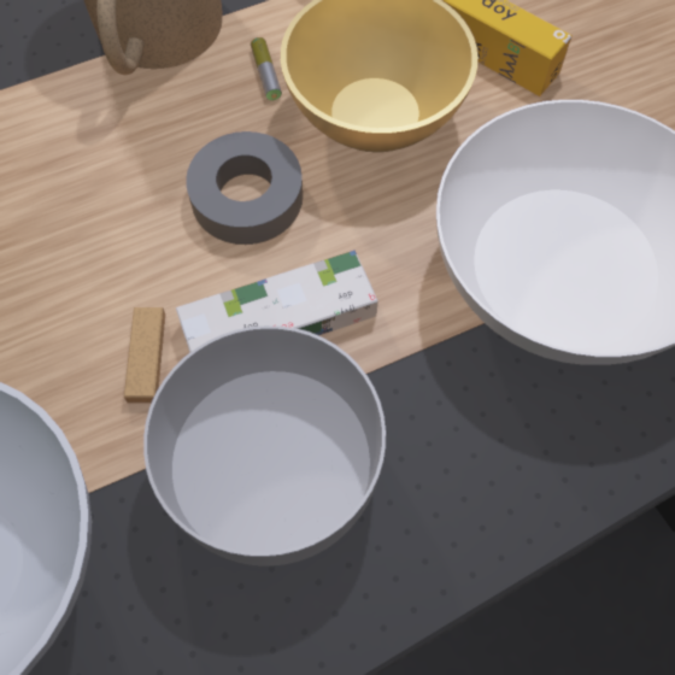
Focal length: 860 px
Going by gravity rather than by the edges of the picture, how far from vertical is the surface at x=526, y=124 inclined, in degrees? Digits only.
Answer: 15
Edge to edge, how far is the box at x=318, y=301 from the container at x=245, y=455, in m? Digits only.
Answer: 0.006
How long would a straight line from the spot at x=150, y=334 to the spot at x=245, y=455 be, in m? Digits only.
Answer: 0.084
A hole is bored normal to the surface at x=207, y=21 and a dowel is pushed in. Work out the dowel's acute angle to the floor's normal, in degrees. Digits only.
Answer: 88
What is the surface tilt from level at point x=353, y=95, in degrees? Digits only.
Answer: 0
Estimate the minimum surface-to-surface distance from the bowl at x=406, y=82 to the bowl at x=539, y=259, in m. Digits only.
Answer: 0.019
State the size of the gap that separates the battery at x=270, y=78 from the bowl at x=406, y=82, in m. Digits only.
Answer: 0.022
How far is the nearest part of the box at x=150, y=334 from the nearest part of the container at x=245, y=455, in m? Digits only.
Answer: 0.017
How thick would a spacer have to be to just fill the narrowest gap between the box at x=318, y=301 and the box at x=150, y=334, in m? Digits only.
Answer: 0.009
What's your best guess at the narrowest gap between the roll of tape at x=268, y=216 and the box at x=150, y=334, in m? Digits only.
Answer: 0.055
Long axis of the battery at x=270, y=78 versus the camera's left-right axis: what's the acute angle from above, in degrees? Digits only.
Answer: 75
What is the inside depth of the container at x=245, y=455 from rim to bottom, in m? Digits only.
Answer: 0.043
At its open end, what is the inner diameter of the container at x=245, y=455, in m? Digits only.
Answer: 0.107
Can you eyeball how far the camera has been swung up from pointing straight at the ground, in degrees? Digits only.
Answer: 26
